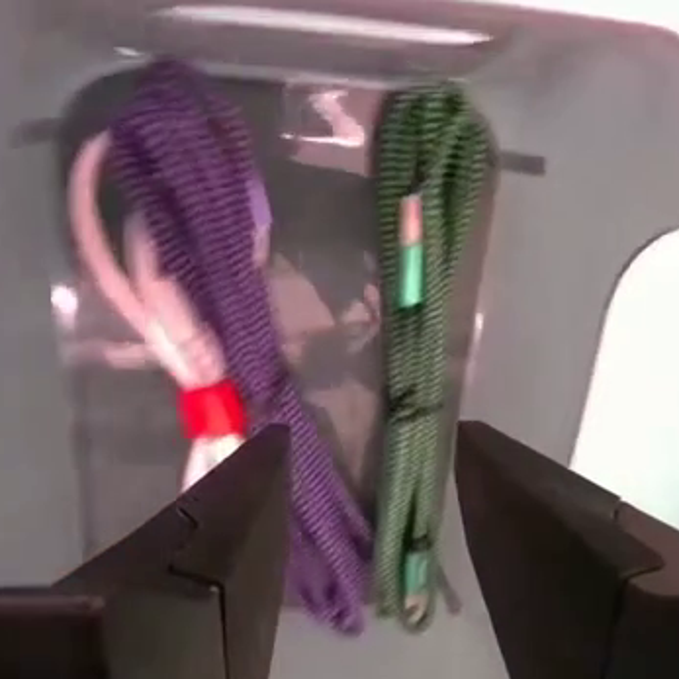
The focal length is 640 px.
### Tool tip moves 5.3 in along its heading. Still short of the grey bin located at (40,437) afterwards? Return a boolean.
False

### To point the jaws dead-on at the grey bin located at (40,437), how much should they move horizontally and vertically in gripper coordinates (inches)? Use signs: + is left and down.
[3.8, 1.3]

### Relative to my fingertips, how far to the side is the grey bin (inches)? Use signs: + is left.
3.8

